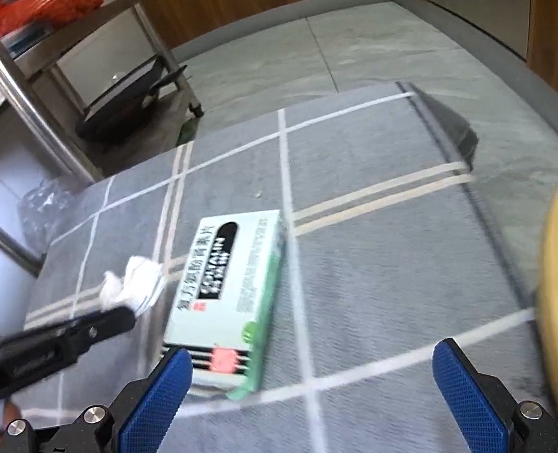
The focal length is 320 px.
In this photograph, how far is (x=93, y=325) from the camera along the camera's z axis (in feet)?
0.555

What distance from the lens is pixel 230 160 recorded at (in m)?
0.323

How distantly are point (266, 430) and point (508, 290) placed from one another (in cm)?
16.5

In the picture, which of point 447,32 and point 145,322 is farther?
point 447,32

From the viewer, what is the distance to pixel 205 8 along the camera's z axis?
1.287 metres

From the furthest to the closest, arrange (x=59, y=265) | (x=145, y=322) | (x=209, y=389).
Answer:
(x=59, y=265) > (x=145, y=322) > (x=209, y=389)

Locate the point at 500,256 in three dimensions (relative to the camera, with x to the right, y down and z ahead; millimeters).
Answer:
(138, 16, 164)

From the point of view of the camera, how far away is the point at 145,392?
7.7cm

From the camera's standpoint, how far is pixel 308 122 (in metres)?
0.316

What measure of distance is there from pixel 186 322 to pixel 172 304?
1.86 inches

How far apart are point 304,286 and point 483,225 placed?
128 millimetres

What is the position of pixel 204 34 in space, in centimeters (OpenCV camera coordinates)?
(-40.1, -98.8, 139.5)

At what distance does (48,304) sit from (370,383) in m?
0.357

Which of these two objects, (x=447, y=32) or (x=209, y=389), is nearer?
(x=209, y=389)

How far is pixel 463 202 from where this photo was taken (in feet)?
0.647

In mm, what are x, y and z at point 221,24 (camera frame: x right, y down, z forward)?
(-316, -1031, 1365)

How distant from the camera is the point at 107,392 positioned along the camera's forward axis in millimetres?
203

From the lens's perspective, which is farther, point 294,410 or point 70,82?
point 70,82

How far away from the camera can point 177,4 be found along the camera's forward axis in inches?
49.39

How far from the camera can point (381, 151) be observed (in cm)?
25.6

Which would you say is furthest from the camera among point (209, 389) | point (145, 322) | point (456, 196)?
point (145, 322)

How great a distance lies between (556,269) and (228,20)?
66.13 inches

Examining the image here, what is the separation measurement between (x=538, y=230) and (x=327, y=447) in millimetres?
471
